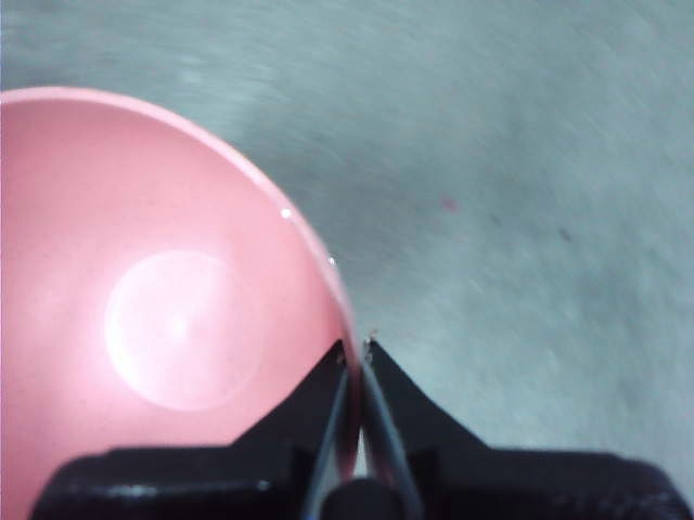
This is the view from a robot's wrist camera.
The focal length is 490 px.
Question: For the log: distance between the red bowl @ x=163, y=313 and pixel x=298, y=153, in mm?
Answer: Approximately 184 mm

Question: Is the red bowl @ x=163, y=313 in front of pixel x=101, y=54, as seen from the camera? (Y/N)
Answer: Y

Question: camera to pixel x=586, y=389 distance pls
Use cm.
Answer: Approximately 35.0 cm

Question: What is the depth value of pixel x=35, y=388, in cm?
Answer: Approximately 17.7 cm

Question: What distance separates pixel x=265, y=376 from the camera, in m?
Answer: Approximately 0.186 m

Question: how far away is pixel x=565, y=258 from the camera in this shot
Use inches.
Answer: Approximately 14.2 in

